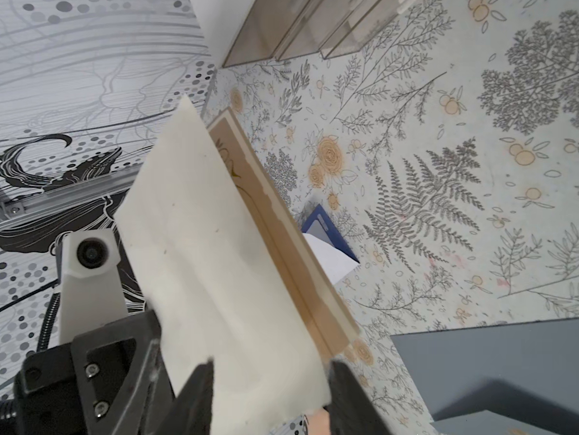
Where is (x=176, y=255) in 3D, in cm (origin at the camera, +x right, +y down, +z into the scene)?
(-5.6, 1.7, 15.8)

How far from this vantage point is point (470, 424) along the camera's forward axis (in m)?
0.345

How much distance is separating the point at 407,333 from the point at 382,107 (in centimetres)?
24.1

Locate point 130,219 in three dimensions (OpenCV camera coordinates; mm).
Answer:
(-92, 1, 182)

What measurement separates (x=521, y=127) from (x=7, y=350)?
865mm

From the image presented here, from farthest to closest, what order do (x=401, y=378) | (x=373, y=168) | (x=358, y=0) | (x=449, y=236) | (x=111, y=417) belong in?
(x=401, y=378)
(x=373, y=168)
(x=449, y=236)
(x=358, y=0)
(x=111, y=417)

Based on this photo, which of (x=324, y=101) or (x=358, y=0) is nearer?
(x=358, y=0)

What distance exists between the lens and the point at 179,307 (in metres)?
0.159

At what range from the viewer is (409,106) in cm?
28.3

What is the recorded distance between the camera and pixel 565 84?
0.200 meters

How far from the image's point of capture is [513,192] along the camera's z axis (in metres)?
0.245

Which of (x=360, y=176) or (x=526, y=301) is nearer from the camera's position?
(x=526, y=301)

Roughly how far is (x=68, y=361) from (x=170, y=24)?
0.429 m

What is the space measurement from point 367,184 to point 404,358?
20.3cm

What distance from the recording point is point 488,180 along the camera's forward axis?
0.255m

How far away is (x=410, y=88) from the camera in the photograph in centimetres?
27.6

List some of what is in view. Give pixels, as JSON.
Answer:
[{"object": "tan sheet", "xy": [275, 217]}]

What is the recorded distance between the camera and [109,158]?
694mm
